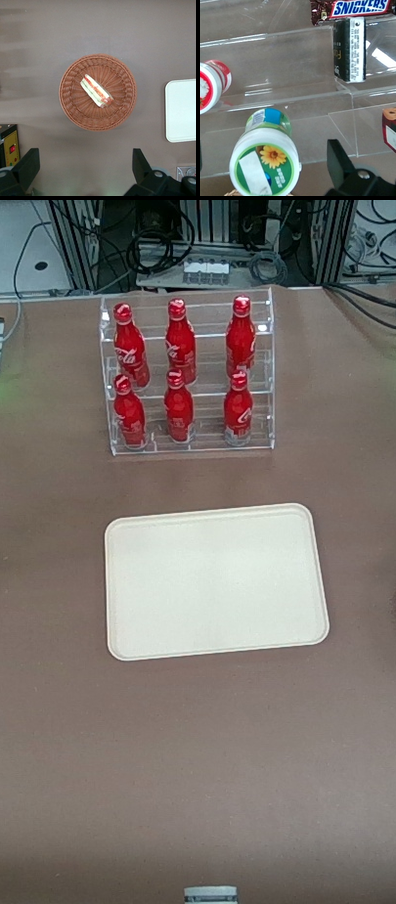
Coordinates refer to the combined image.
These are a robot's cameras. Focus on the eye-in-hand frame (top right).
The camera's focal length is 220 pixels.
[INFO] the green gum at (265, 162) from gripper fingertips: 2 cm
